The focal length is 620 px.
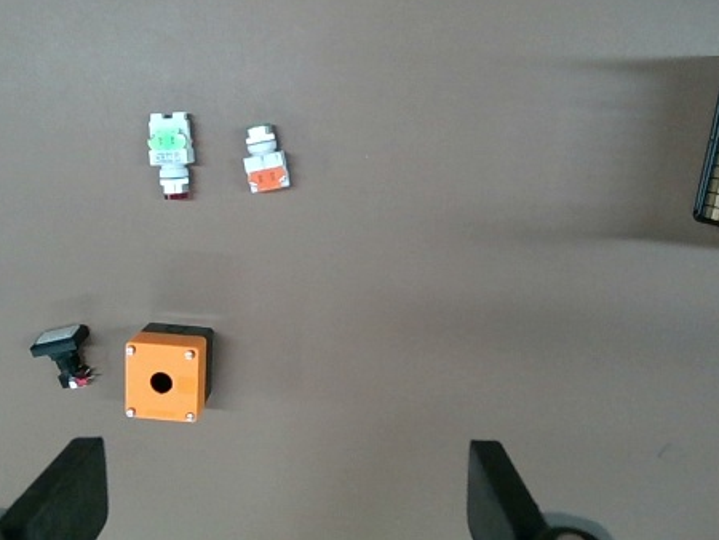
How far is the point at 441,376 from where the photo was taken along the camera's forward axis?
2.152 feet

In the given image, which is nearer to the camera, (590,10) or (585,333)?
(590,10)

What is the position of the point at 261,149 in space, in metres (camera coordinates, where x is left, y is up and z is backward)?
(0.094, 0.114, -0.579)

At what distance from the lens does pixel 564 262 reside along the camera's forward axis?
63.1 centimetres

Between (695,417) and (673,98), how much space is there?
0.33 metres

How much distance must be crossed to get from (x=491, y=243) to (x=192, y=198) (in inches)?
11.92

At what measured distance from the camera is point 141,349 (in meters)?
0.59

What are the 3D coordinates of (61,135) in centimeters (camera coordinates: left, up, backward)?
(29.9, 13.5, -59.7)

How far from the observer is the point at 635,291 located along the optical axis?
0.64 meters

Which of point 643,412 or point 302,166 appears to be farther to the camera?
point 643,412

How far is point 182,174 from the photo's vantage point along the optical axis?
0.59m

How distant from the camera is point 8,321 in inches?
25.18

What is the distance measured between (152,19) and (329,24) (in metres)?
0.17

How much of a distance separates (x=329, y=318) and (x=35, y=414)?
341 mm

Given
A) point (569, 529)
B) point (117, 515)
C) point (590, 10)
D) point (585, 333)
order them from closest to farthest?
1. point (569, 529)
2. point (590, 10)
3. point (585, 333)
4. point (117, 515)

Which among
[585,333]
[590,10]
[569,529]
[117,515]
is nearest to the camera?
[569,529]

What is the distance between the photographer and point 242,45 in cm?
58.1

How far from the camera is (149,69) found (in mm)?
585

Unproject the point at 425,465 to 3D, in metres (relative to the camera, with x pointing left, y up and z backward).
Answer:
(-0.070, -0.209, -0.678)

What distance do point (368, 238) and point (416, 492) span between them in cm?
28.4

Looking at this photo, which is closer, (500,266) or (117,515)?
(500,266)

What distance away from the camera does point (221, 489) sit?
68.4 cm

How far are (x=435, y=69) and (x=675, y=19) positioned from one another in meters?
0.23
